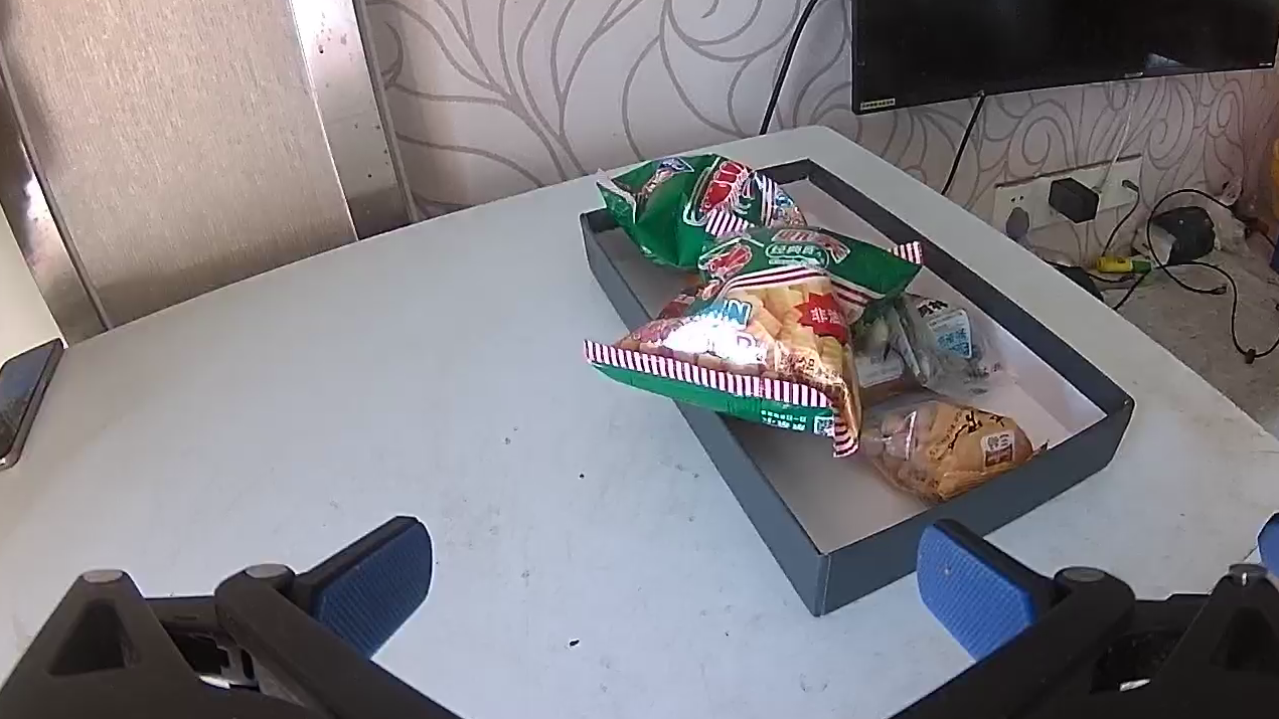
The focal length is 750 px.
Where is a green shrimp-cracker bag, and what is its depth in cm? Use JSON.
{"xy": [759, 348], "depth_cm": 28.1}
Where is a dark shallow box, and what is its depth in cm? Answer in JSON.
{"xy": [826, 493], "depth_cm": 32.7}
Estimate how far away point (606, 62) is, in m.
0.695
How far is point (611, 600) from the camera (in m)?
0.295
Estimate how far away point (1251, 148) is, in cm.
117.2
